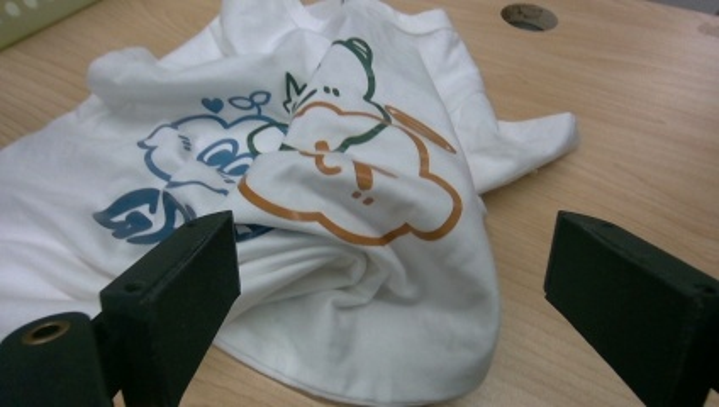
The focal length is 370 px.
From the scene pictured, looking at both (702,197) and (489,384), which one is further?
(702,197)

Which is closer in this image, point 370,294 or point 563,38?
point 370,294

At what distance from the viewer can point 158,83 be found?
0.726 feet

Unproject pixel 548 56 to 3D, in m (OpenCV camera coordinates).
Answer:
(0.152, -0.117, 0.293)

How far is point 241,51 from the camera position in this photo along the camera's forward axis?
9.95 inches

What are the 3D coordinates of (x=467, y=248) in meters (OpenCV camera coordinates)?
(0.041, 0.017, 0.140)

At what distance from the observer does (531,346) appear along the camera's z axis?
0.16 meters

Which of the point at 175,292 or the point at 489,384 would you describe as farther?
the point at 489,384

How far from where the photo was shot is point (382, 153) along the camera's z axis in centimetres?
16.5

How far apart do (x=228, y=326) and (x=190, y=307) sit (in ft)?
0.34

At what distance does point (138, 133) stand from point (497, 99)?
243 millimetres

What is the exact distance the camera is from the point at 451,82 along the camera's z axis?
0.808 ft

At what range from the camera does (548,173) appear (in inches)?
8.66

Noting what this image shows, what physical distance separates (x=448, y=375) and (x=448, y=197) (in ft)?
0.23

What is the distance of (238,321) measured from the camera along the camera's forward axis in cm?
16.5

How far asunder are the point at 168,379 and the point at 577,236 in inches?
3.39

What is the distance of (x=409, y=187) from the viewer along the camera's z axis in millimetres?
144
